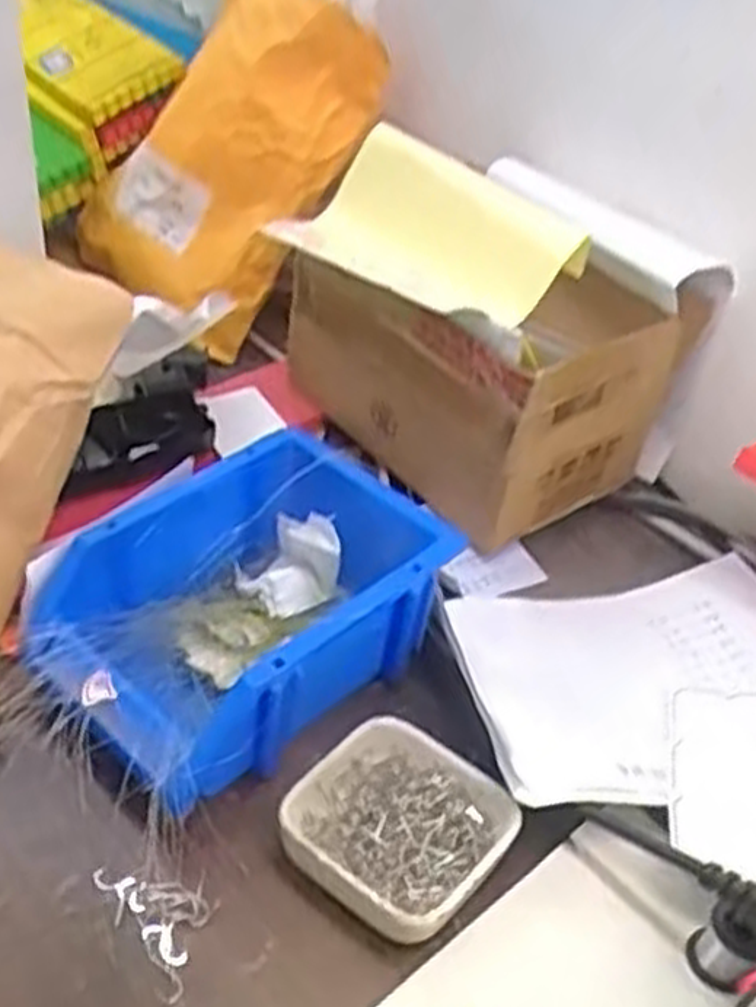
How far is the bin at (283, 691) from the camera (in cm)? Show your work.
Opposite edges: (92, 734), (407, 498)
Actual size ≈ 18.9 cm
Apparent size = √((407 - 92)² + (734 - 498)²) = 394 px
Focal length ≈ 1070 px
Distance from the camera = focal length × actual size / apparent size = 1070 × 18.9 / 394 = 51.3 cm
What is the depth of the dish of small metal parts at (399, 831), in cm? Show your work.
Opposite edges: (317, 762), (475, 893)
Actual size ≈ 8.7 cm
Apparent size = √((475 - 317)² + (893 - 762)²) = 205 px
Distance from the camera = focal length × actual size / apparent size = 1070 × 8.7 / 205 = 45.4 cm
